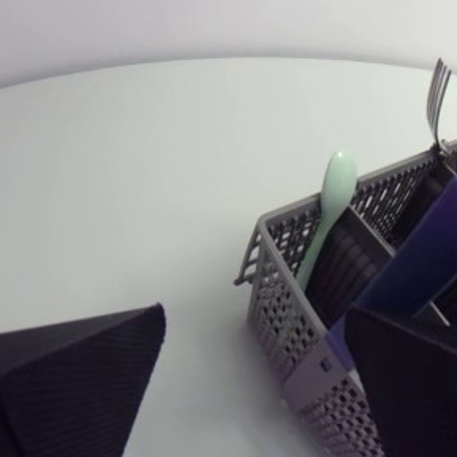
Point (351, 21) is 6.9 centimetres above the table.
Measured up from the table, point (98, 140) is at 0.0 centimetres.
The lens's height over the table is 25.2 centimetres.
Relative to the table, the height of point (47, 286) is 0.0 centimetres.
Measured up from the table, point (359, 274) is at 8.4 centimetres.
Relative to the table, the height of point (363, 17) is 7.9 centimetres.
